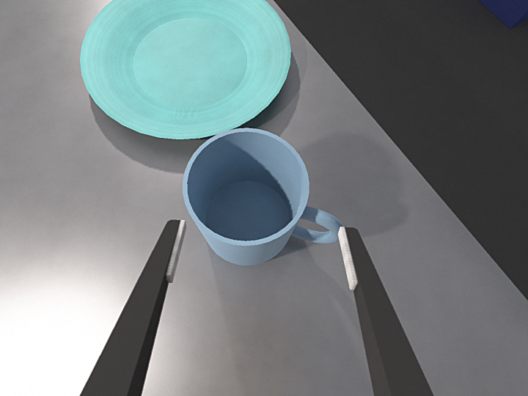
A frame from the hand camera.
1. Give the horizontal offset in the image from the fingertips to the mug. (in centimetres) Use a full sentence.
Taken left-right from the claw, the mug is located 1.3 cm to the left.
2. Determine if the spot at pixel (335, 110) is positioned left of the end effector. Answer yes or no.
No
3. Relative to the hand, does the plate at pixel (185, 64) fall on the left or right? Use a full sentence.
In the photo, the plate is found to the left of the gripper.
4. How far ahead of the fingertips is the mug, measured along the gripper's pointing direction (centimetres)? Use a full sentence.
The axial distance from the jaws to the mug is 14.3 cm.
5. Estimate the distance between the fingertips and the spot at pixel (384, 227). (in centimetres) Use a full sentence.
Distance from the claw tips to the spot at pixel (384, 227) is estimated at 21.6 cm.
